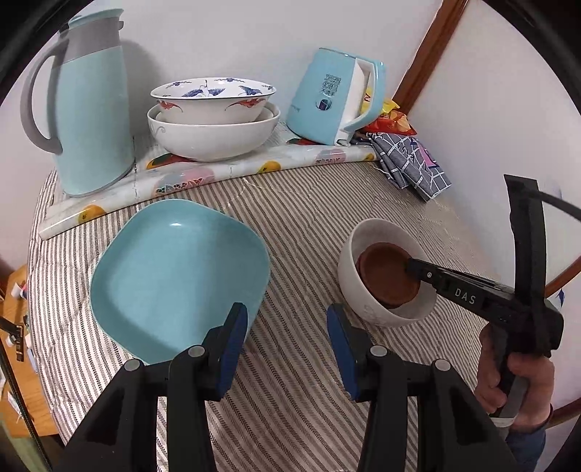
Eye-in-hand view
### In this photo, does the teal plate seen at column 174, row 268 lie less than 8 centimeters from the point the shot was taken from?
no

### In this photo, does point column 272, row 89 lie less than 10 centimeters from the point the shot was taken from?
no

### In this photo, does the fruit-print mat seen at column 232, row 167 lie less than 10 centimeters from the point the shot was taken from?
no

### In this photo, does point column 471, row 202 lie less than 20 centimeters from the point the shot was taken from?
no

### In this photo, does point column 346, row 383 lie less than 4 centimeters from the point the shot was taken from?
no

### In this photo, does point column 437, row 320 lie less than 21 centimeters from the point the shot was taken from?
no

